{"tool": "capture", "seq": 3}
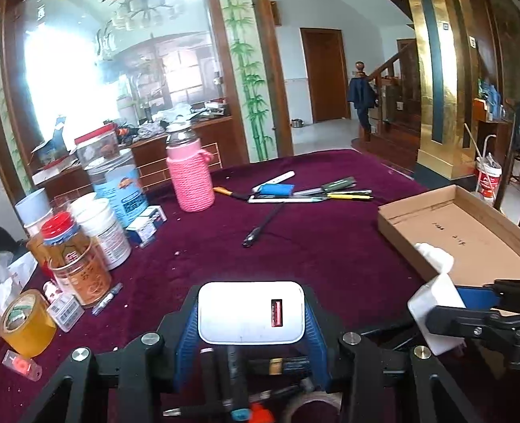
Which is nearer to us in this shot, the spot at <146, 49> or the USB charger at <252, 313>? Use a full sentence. Out of the spot at <146, 49> and the USB charger at <252, 313>, closest to the camera is the USB charger at <252, 313>.
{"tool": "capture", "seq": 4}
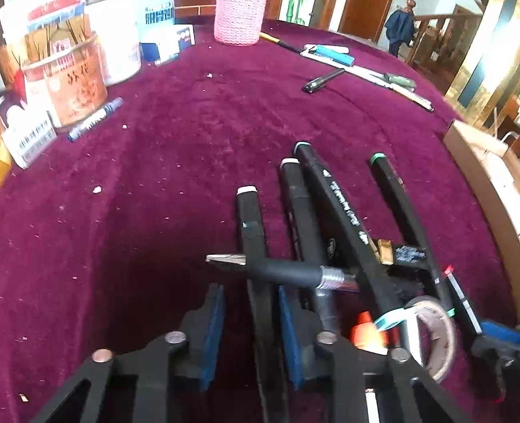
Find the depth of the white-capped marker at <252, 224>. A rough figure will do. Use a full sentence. The white-capped marker at <252, 224> lies at roughly 139 mm from the camera.
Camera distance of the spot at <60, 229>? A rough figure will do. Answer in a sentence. The distance from the camera to the spot at <60, 229> comes out to 126 mm.
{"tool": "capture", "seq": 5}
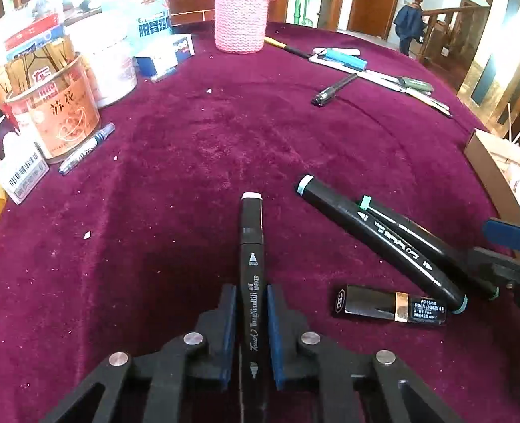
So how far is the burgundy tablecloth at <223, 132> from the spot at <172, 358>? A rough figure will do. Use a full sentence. The estimated distance from the spot at <172, 358> to the burgundy tablecloth at <223, 132> is 176 mm.
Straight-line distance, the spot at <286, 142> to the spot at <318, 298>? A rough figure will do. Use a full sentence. The distance of the spot at <286, 142> from the spot at <318, 298> is about 126 mm.
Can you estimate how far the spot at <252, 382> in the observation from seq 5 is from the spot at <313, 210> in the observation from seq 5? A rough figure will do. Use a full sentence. In the real scene, the spot at <313, 210> in the observation from seq 5 and the spot at <252, 382> in the observation from seq 5 are separated by 111 mm, point to point.
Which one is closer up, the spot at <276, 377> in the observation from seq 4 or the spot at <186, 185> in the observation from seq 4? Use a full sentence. Depth-wise, of the spot at <276, 377> in the observation from seq 4 and the spot at <186, 185> in the observation from seq 4, the nearer is the spot at <276, 377> in the observation from seq 4.
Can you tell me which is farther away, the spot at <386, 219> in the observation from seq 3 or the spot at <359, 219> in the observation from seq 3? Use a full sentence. When the spot at <386, 219> in the observation from seq 3 and the spot at <359, 219> in the observation from seq 3 are compared by camera distance, the farther is the spot at <359, 219> in the observation from seq 3.
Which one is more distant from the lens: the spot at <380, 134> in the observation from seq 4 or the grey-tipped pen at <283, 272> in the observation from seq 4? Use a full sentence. Of the two, the spot at <380, 134> in the observation from seq 4 and the grey-tipped pen at <283, 272> in the observation from seq 4, the farther is the spot at <380, 134> in the observation from seq 4.
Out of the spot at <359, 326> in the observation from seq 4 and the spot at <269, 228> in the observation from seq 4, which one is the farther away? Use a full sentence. Looking at the spot at <359, 326> in the observation from seq 4 and the spot at <269, 228> in the observation from seq 4, the one further back is the spot at <269, 228> in the observation from seq 4.
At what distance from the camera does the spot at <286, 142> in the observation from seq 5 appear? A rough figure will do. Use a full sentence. The estimated depth of the spot at <286, 142> in the observation from seq 5 from the camera is 198 mm.
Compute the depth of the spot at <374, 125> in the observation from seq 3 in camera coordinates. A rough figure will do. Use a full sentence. Looking through the camera, the spot at <374, 125> in the observation from seq 3 is about 3196 mm away.
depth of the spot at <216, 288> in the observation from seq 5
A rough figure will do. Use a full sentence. The distance from the camera to the spot at <216, 288> in the observation from seq 5 is 126 mm.
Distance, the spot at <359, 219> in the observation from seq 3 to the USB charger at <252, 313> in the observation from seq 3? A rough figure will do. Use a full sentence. Taking depth into account, the spot at <359, 219> in the observation from seq 3 and the USB charger at <252, 313> in the observation from seq 3 are 350 mm apart.
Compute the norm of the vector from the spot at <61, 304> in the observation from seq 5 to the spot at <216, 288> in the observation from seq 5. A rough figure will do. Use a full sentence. As the crow flies, the spot at <61, 304> in the observation from seq 5 to the spot at <216, 288> in the observation from seq 5 is 101 mm.
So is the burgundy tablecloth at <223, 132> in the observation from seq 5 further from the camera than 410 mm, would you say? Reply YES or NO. NO
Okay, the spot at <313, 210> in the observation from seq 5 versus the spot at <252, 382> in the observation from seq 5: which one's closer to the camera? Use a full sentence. In the comparison between the spot at <313, 210> in the observation from seq 5 and the spot at <252, 382> in the observation from seq 5, the closer to the camera is the spot at <252, 382> in the observation from seq 5.
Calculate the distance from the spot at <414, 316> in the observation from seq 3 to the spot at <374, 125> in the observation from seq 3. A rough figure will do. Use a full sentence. Between the spot at <414, 316> in the observation from seq 3 and the spot at <374, 125> in the observation from seq 3, the distance is 3691 mm.
